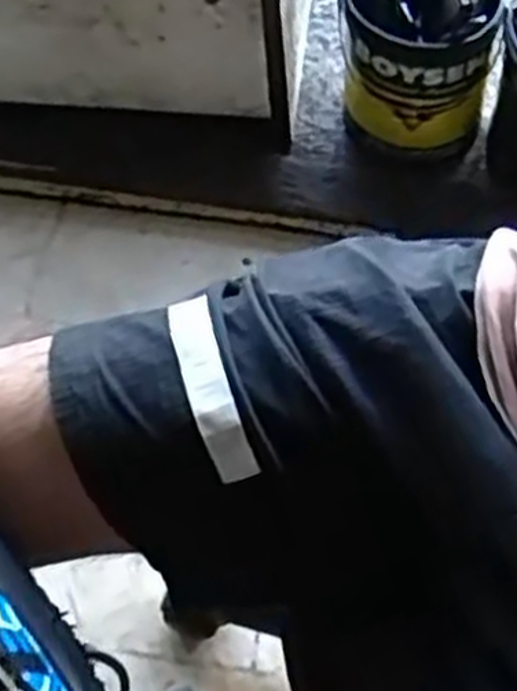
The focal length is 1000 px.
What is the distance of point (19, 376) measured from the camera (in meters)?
0.487

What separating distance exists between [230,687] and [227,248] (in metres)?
0.447

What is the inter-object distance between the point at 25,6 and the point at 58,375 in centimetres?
65.1

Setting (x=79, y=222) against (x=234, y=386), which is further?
(x=79, y=222)

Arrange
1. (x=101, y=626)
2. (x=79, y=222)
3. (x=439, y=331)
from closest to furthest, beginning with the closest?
1. (x=439, y=331)
2. (x=101, y=626)
3. (x=79, y=222)

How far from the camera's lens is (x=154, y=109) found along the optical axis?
1.117 m

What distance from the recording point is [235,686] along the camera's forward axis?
899mm

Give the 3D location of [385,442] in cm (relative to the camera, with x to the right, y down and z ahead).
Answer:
(6.0, 4.5, 47.3)

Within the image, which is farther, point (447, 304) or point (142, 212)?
point (142, 212)

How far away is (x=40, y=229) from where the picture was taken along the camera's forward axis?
1.126 metres

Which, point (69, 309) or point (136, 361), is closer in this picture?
point (136, 361)

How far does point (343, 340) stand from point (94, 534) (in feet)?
0.493

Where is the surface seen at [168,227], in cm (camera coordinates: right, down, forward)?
(-9.7, -13.0, 111.0)

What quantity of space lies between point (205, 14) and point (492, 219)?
367 millimetres

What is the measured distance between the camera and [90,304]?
109.5 centimetres

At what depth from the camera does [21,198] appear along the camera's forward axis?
1129 millimetres

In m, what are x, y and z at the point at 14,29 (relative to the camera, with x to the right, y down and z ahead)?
(-0.245, -0.320, 1.027)

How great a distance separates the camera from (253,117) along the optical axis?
112.0 cm

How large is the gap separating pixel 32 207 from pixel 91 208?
64mm

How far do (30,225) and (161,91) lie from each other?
0.204m

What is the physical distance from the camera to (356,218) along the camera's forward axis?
107.1 centimetres

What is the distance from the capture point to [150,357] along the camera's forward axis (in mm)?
478

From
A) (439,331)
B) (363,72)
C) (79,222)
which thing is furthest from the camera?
(79,222)
